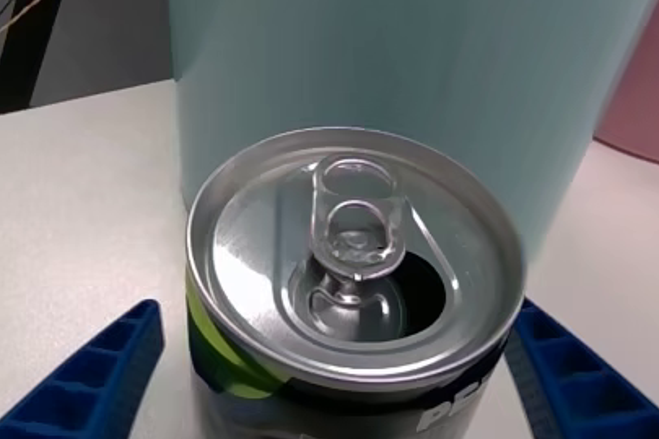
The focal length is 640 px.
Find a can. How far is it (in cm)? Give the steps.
Location: (339, 330)
Endpoints: (194, 379), (487, 379)
Size in the image = 487 - 194 = 293 px
Physical size ≈ 4.4 cm
Distance = focal length × physical size / size in the image = 640 × 4.4 / 293 = 9.6 cm
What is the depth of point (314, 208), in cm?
10.1
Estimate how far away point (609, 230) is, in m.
0.259
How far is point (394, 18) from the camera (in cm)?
13.8
